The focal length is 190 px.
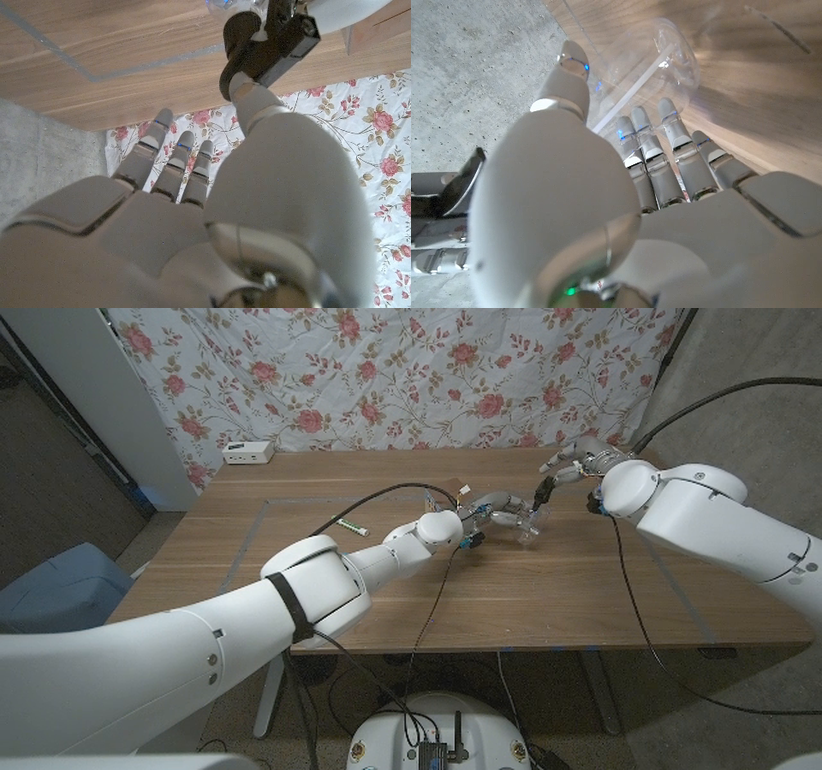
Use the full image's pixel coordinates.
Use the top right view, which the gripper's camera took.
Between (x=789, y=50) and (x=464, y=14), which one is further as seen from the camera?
(x=464, y=14)

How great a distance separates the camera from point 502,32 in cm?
52.8

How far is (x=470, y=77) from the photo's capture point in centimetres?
54.2

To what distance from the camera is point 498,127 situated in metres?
0.61

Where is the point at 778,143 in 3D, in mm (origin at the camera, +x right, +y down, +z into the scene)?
(121, -7, 131)

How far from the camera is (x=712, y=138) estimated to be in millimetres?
215

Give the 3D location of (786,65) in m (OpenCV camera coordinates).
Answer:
(0.088, -0.042, 0.091)

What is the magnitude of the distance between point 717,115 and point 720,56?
2.48 inches

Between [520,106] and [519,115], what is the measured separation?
0.083 feet

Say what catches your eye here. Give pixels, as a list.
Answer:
- clear dispenser bottle [652,66]

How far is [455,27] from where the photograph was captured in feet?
1.63

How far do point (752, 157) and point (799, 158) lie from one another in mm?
47

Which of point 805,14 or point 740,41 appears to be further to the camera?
point 740,41

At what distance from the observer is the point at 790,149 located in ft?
0.41

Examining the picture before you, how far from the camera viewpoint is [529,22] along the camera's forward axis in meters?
0.54

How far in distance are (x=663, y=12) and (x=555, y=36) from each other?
0.51 meters

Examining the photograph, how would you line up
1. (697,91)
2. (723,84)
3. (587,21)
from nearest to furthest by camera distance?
(723,84) → (697,91) → (587,21)

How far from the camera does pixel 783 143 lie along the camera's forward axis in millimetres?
128
